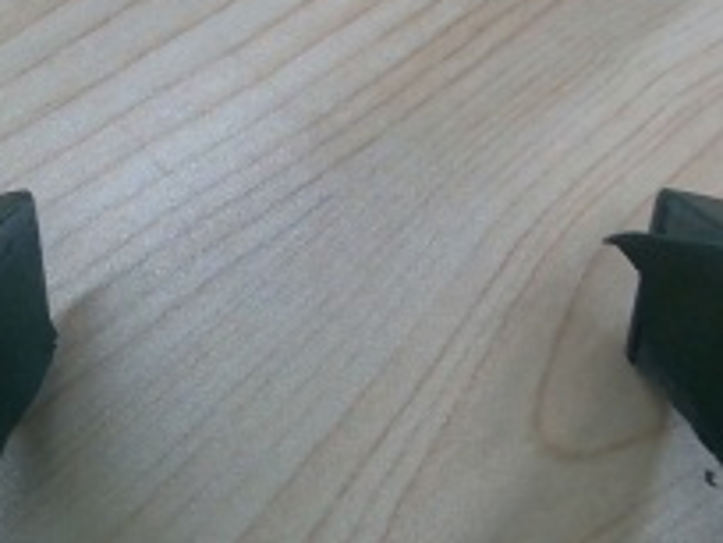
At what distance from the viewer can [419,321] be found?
4.18 inches

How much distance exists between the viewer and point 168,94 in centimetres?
11.7

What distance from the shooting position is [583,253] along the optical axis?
11.3 cm

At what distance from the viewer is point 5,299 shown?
76 mm

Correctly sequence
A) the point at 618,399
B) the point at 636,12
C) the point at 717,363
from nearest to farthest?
the point at 717,363 → the point at 618,399 → the point at 636,12

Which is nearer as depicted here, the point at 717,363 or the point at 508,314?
the point at 717,363

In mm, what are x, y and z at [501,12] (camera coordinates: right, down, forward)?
(23, -43, 128)

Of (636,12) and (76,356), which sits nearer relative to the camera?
(76,356)

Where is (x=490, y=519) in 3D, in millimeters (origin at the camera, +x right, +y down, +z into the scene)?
(16, 31, 97)

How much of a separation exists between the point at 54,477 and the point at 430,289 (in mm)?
55

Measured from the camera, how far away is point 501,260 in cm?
11.1

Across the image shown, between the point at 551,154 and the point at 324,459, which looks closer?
the point at 324,459

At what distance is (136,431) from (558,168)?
0.234 feet

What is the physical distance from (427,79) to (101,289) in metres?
0.06

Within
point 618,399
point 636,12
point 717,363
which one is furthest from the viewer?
point 636,12

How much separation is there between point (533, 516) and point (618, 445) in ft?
0.05

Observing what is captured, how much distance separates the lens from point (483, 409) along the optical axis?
0.10 meters

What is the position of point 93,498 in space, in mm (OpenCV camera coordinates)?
(-33, 28, 93)

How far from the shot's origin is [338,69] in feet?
0.40

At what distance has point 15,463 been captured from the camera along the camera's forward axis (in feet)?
0.31

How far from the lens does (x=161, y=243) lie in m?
0.11

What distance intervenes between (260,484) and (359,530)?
0.01 m
